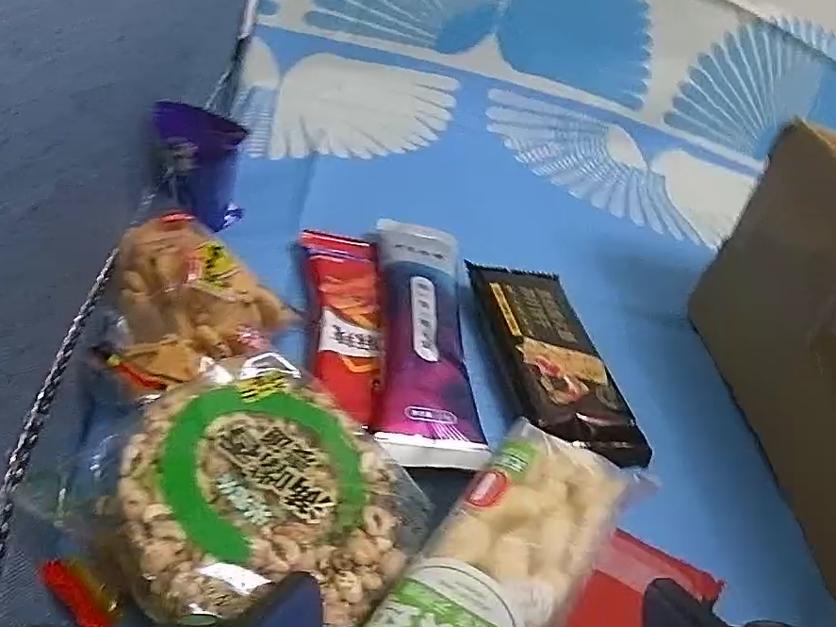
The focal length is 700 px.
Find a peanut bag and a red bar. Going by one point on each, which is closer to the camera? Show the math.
Peanut bag: at (188, 302), depth ≈ 21.7 cm
Red bar: at (348, 330), depth ≈ 26.8 cm
Compare the depths: 21.7 < 26.8
Answer: peanut bag
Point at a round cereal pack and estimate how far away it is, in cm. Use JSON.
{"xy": [254, 490], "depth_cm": 17.1}
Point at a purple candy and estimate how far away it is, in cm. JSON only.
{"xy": [197, 156], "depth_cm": 24.7}
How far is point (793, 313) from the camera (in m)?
0.300
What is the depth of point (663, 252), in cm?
43.9
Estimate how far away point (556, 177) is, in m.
0.480
